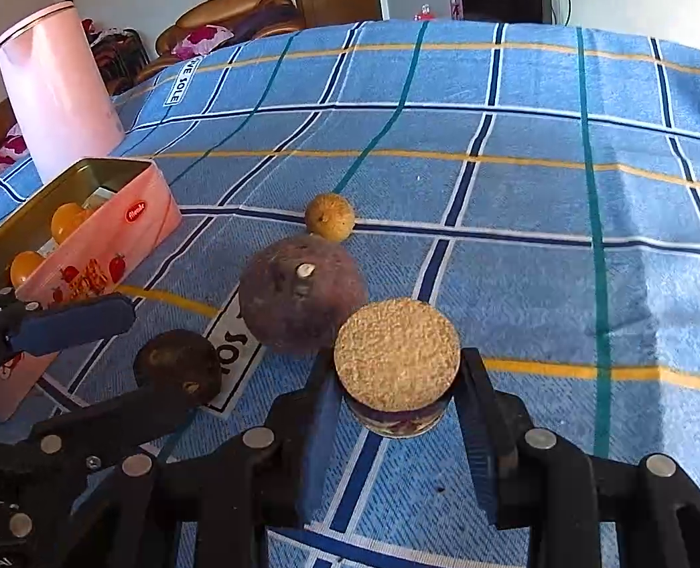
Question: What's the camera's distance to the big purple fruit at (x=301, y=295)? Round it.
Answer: about 14 centimeters

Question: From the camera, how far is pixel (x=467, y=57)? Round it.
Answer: about 32 centimeters

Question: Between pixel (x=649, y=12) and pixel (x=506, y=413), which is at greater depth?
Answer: pixel (x=649, y=12)

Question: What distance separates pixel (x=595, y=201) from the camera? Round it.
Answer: about 20 centimeters

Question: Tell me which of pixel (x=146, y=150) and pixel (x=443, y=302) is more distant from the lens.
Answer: pixel (x=146, y=150)

